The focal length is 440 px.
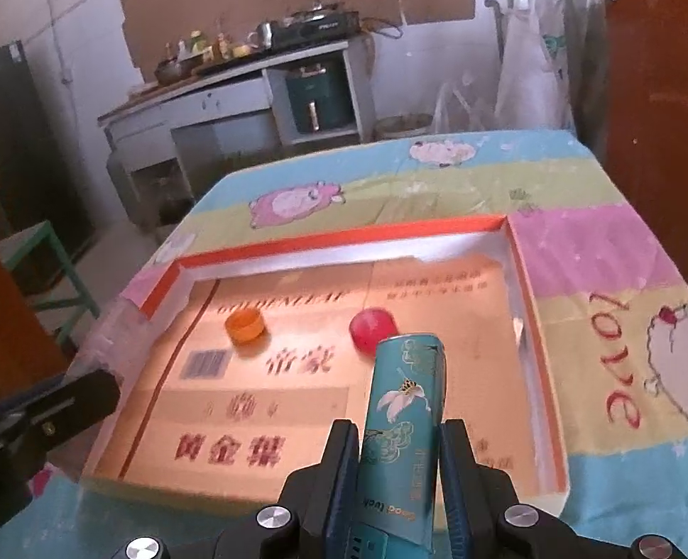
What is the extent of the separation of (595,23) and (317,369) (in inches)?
63.05

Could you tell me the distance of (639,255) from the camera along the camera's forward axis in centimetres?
29.6

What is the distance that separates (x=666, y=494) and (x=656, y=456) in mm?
23

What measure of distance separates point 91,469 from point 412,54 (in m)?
1.99

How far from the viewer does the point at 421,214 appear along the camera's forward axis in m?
0.42

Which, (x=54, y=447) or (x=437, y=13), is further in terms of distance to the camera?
(x=437, y=13)

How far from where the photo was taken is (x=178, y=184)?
198.3 cm

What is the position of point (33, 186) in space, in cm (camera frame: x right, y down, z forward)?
(-187.5, -59.6, 211.1)

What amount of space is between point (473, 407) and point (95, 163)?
2.91 m

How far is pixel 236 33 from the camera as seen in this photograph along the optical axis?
190.1 centimetres

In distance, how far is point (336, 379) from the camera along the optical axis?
264 mm

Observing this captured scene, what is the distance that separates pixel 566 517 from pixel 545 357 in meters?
0.08

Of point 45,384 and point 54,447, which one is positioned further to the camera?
point 45,384

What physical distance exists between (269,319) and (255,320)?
0.064 ft

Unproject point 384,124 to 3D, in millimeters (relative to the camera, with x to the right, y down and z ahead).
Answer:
(168, -707, 1908)

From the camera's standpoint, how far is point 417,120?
6.166 feet

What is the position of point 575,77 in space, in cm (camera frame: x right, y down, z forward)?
(78.5, -74.1, 128.1)

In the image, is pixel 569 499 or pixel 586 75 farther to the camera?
pixel 586 75

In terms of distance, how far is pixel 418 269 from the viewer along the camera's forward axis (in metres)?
0.34

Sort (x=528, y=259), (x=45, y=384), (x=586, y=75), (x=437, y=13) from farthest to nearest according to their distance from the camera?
(x=437, y=13) > (x=586, y=75) > (x=528, y=259) > (x=45, y=384)

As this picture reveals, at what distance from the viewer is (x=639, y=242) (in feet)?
1.01

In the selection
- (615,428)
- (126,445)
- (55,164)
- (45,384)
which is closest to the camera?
(45,384)

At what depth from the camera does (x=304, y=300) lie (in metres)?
0.34
